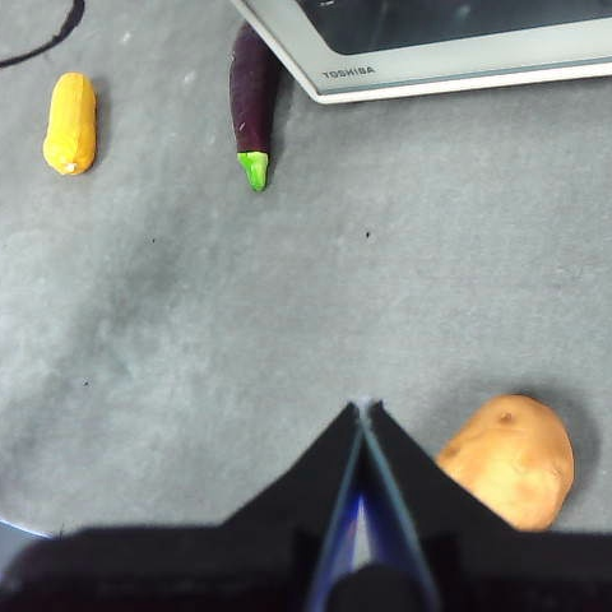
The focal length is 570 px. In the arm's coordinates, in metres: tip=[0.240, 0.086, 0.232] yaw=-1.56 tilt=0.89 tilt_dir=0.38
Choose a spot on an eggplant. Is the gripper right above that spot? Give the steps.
Eggplant: at (253, 103)
Spot straight below the gripper: (507, 499)
Gap right in the image ≈ -0.177 m
Gap up in the image ≈ 0.311 m
Image right, in the arm's axes = (cos(yaw), sin(yaw)) = (cos(-1.56), sin(-1.56)) = (0.011, -1.000)
Image up, in the arm's axes = (-sin(yaw), cos(yaw)) = (1.000, 0.011)
Move = gap right × image right + gap up × image up = -0.177 × (0.011, -1.000) + 0.311 × (1.000, 0.011) = (0.309, 0.180) m
Goal = tip + move = (0.240, 0.086) + (0.309, 0.180) = (0.549, 0.266) m
Length of the move = √(0.309² + 0.180²) = 0.358 m
Lined up (within 0.02 m)? 0.358 ≥ 0.02, so no
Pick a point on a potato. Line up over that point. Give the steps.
Potato: at (510, 460)
Spot straight below the gripper: (507, 499)
Gap right in the image ≈ 0.003 m
Gap up in the image ≈ 0.017 m
Image right, in the arm's axes = (cos(yaw), sin(yaw)) = (cos(-1.56), sin(-1.56)) = (0.011, -1.000)
Image up, in the arm's axes = (-sin(yaw), cos(yaw)) = (1.000, 0.011)
Move = gap right × image right + gap up × image up = 0.003 × (0.011, -1.000) + 0.017 × (1.000, 0.011) = (0.017, -0.003) m
Goal = tip + move = (0.240, 0.086) + (0.017, -0.003) = (0.257, 0.083) m
Length of the move = √(0.017² + (-0.003)²) = 0.017 m
Lined up already (within 0.02 m)? 0.017 < 0.02, so yes
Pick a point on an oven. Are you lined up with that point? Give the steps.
Oven: at (499, 52)
Spot straight below the gripper: (507, 499)
Gap right in the image ≈ 0.023 m
Gap up in the image ≈ 0.260 m
Image right, in the arm's axes = (cos(yaw), sin(yaw)) = (cos(-1.56), sin(-1.56)) = (0.011, -1.000)
Image up, in the arm's axes = (-sin(yaw), cos(yaw)) = (1.000, 0.011)
Move = gap right × image right + gap up × image up = 0.023 × (0.011, -1.000) + 0.260 × (1.000, 0.011) = (0.260, -0.020) m
Goal = tip + move = (0.240, 0.086) + (0.260, -0.020) = (0.500, 0.066) m
Length of the move = √(0.260² + (-0.020)²) = 0.261 m
Lined up (within 0.02 m)? 0.261 ≥ 0.02, so no
